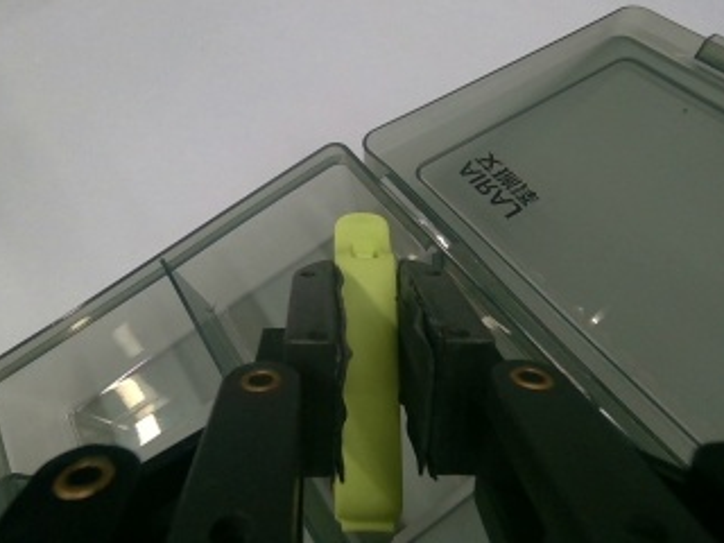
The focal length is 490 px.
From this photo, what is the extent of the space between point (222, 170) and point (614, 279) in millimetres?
153

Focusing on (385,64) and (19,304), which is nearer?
(19,304)

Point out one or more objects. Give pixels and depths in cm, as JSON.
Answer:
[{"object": "flat-open lid", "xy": [625, 227], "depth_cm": 16.6}, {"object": "yellow-green clip", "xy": [367, 374], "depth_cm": 8.7}]

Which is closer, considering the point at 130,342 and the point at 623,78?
the point at 130,342

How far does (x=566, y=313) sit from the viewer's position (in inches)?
6.07

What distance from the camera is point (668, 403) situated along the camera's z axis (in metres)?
0.141

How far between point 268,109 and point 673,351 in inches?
7.03

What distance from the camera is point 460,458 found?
76 millimetres

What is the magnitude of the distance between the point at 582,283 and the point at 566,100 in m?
0.074

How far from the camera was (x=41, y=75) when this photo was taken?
25.5cm

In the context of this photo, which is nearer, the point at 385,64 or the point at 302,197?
the point at 302,197

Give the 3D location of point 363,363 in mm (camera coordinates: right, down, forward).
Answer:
(0, 16, 88)

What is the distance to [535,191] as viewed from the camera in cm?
17.1

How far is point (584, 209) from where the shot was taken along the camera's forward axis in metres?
0.170

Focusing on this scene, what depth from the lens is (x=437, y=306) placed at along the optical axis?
81 millimetres

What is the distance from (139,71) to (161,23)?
0.122ft

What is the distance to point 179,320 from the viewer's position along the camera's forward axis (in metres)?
0.163

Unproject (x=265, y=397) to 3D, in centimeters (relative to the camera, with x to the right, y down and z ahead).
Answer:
(-1.2, 1.6, 6.3)
